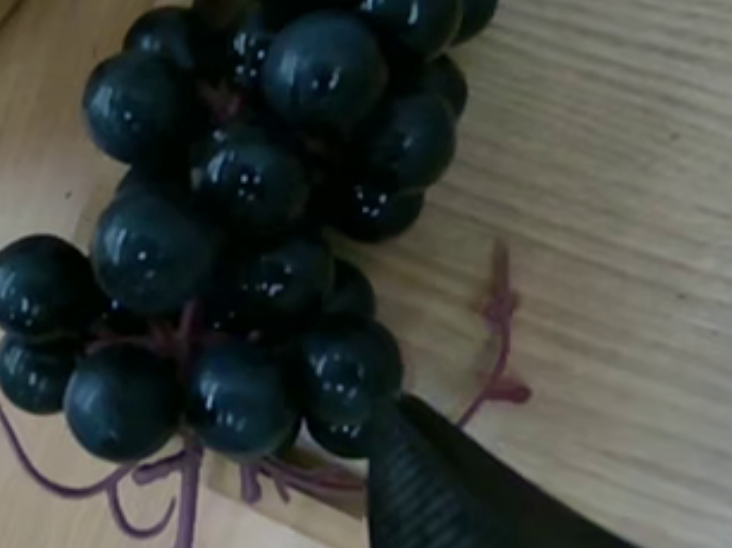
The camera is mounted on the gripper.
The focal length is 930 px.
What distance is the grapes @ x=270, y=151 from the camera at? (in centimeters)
~15.5 cm

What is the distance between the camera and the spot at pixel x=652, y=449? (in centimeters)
~20.2 cm

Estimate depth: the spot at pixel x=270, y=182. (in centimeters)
~15.6 cm

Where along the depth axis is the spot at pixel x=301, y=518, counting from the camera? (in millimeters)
~195 mm

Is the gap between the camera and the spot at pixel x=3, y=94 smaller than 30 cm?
Yes

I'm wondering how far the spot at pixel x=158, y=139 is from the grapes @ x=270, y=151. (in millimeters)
~20 mm

